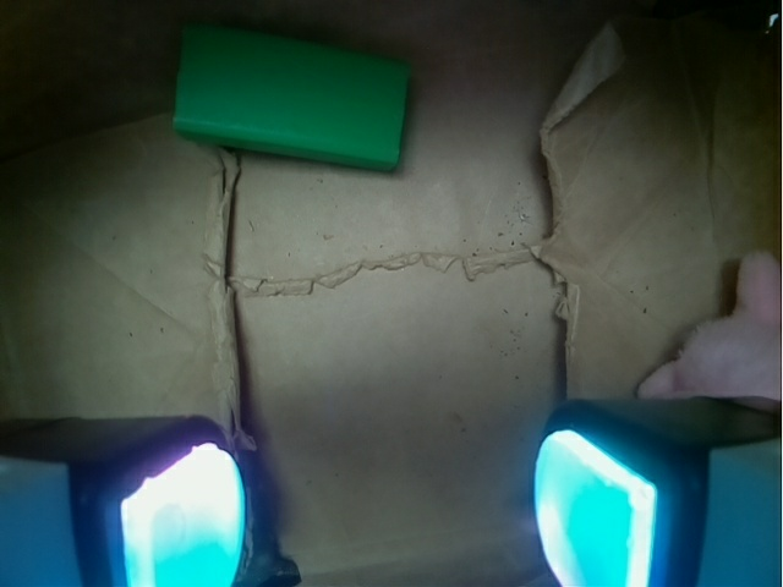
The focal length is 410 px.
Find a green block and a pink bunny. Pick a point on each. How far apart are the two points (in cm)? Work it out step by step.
Green block: pixel (293, 97), depth ~ 11.6 cm
Pink bunny: pixel (732, 355), depth ~ 10.5 cm
Difference across the image ~ 14.5 cm
Depth difference = 11.6 - 10.5 = 1.1 cm
Total distance = sqrt(difference across the image**2 + depth difference**2) = sqrt(14.5**2 + 1.1**2) = 14.5 cm
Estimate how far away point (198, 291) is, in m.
0.136
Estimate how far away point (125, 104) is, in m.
0.133
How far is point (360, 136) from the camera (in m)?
0.118
